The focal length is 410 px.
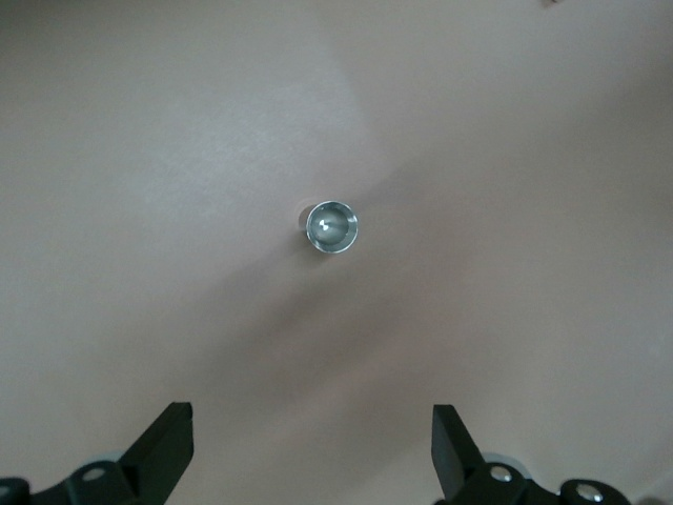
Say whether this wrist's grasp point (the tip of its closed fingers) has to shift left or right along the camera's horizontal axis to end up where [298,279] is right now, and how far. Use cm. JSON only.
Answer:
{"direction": "left", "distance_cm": 4.0}

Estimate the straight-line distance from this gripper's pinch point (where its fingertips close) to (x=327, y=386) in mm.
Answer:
360

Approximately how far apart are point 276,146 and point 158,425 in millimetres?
371

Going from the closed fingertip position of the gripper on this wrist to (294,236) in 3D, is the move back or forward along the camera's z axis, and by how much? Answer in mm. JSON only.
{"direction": "forward", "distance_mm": 314}

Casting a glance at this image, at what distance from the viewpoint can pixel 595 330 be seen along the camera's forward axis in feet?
1.915

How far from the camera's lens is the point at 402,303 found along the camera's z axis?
51.7 cm

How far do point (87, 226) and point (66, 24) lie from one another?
0.202 metres

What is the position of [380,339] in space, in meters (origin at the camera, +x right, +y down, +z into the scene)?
(0.050, 0.104, 0.517)

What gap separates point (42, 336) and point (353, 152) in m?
0.399

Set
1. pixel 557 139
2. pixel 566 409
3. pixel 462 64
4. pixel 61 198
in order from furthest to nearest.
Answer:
1. pixel 566 409
2. pixel 557 139
3. pixel 462 64
4. pixel 61 198

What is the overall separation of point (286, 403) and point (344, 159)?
11.99 inches

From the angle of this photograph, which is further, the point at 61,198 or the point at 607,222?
the point at 607,222

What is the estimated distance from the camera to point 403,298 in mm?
516

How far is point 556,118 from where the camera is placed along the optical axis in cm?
52.7

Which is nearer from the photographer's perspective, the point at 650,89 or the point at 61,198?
the point at 61,198

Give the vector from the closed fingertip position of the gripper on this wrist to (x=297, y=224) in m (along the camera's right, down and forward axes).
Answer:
(-0.040, -0.100, 0.313)

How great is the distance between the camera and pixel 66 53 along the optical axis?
16.07 inches

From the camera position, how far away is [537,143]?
0.526 metres

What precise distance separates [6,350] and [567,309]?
0.689 meters

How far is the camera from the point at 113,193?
43.3cm

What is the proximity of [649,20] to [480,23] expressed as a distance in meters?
0.244

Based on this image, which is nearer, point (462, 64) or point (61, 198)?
point (61, 198)

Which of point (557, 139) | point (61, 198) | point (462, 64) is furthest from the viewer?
point (557, 139)

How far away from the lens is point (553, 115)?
1.725 feet

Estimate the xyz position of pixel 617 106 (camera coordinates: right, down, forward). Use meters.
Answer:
(0.373, -0.202, 0.543)

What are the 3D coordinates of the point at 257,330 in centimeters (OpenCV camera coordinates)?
(-9.9, 8.8, 48.3)

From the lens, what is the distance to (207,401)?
1.578 feet
